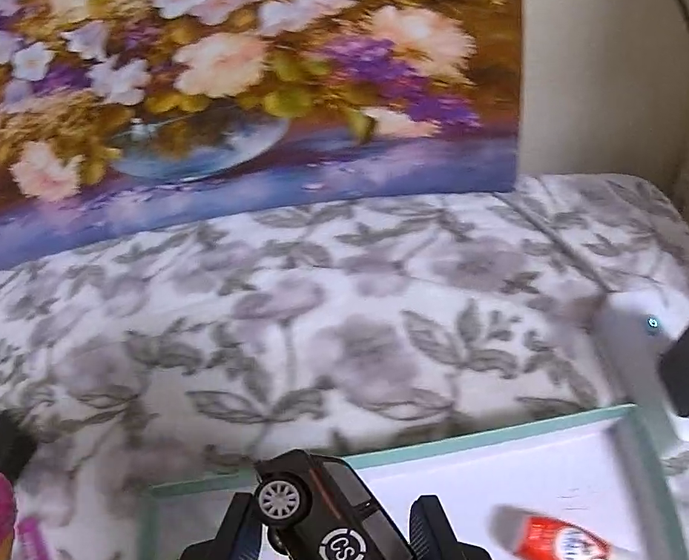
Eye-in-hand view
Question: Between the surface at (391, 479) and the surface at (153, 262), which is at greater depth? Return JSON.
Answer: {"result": "surface at (153, 262)"}

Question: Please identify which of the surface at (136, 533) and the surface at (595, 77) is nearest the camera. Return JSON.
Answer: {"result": "surface at (136, 533)"}

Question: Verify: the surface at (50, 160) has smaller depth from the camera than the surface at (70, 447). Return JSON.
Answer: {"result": false}

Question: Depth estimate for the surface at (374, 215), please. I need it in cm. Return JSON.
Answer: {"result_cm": 39.6}

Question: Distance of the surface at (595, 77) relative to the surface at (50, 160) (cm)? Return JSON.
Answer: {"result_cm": 53.6}

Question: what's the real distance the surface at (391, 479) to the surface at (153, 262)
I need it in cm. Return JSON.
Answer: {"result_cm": 28.4}

